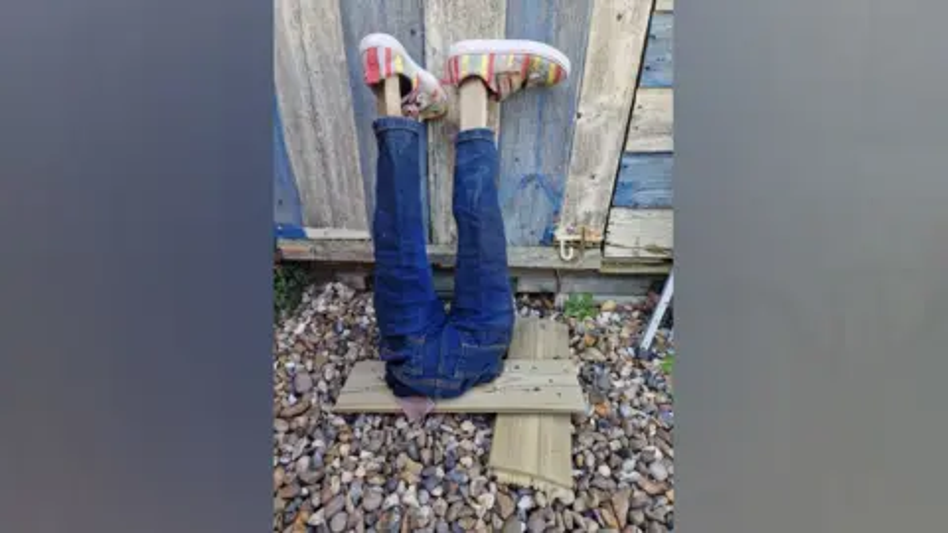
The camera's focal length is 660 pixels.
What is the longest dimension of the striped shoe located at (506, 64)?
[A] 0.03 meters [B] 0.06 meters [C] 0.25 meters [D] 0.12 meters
C
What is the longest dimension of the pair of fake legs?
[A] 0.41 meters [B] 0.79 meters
B
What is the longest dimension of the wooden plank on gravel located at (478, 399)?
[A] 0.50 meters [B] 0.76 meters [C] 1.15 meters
A
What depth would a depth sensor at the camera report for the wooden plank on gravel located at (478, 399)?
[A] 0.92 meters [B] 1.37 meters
B
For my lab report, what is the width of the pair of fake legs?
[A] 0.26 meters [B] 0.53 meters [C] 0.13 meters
A
